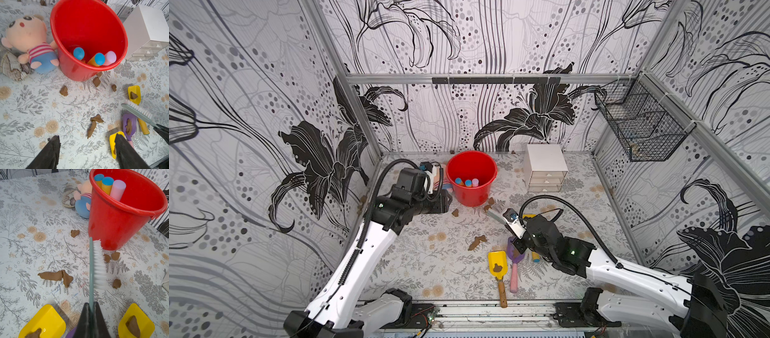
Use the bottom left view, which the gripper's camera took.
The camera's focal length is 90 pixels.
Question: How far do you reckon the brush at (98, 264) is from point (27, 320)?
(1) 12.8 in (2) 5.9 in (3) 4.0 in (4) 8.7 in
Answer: (4)

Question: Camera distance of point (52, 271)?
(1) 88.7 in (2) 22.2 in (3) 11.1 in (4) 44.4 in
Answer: (3)

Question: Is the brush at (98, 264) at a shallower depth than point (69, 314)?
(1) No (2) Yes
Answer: (2)

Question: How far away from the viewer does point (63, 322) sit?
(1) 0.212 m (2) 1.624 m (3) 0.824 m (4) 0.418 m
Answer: (1)

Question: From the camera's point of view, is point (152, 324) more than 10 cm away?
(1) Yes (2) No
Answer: (1)

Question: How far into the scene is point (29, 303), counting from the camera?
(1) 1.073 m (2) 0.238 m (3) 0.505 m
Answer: (2)

